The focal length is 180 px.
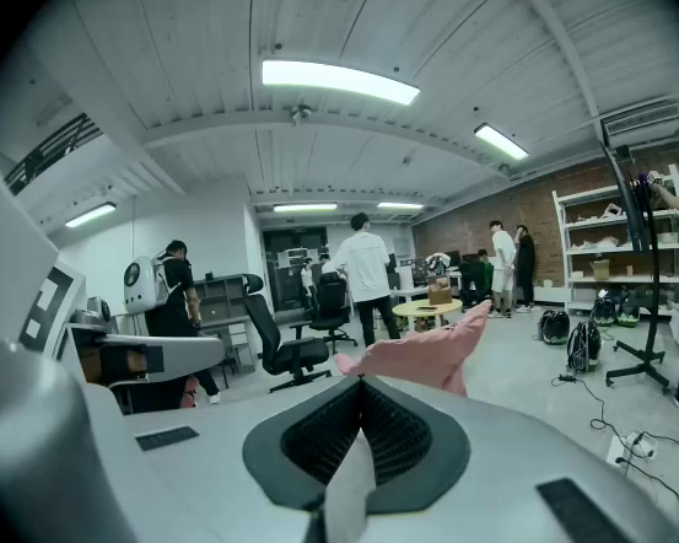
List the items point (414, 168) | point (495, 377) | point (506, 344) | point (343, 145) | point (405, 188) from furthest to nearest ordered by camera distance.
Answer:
point (405, 188), point (414, 168), point (343, 145), point (506, 344), point (495, 377)

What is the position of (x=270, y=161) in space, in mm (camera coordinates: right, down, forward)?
(-1029, -1616, 2511)

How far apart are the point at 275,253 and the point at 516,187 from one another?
19.594 feet

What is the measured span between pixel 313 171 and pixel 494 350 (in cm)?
367.8

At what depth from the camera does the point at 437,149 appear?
2.189m

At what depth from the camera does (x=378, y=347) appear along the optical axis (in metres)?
0.490

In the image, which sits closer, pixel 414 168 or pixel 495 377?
pixel 495 377

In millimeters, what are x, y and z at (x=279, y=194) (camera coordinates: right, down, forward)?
(-1200, -1518, 3540)

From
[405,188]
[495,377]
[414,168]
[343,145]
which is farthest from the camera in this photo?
[405,188]

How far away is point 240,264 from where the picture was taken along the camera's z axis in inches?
102.53

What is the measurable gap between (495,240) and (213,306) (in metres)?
4.496

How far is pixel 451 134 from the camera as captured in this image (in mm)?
2087

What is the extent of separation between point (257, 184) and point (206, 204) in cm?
94.7

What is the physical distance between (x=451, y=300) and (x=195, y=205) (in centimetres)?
354.6

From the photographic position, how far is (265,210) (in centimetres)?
421.2

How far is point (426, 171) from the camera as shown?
3217 mm

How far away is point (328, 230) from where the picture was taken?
5.277m

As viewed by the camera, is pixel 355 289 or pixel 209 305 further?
pixel 209 305

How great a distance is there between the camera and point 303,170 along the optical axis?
2908mm

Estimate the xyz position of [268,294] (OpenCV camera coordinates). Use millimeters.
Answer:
(-1851, 570, 4704)

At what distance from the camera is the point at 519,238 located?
252.3cm

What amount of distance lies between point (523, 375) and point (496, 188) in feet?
12.862

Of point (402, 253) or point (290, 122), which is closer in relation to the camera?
point (290, 122)
